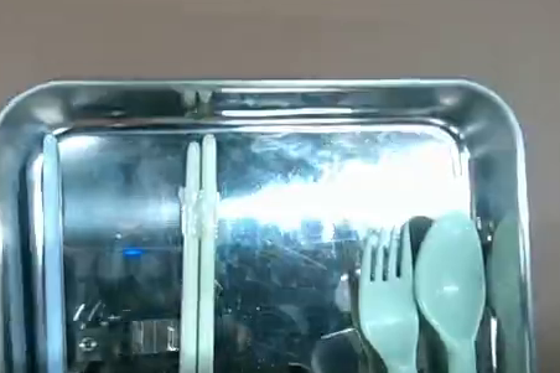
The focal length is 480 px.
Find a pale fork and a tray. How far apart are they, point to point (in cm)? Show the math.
Pale fork: pixel (388, 311), depth ≈ 20.0 cm
Tray: pixel (327, 162), depth ≈ 19.9 cm
Gap across the image ≈ 6.7 cm
Depth gap = 20.0 − 19.9 = 0.1 cm
Straight-line distance = √(gap across the image² + depth gap²) = √(6.7² + 0.1²) = 6.7 cm
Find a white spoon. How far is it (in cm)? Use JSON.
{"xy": [449, 270], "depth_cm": 20.1}
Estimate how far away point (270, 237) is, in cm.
19.5
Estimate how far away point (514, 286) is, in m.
0.195
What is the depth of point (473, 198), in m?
0.208
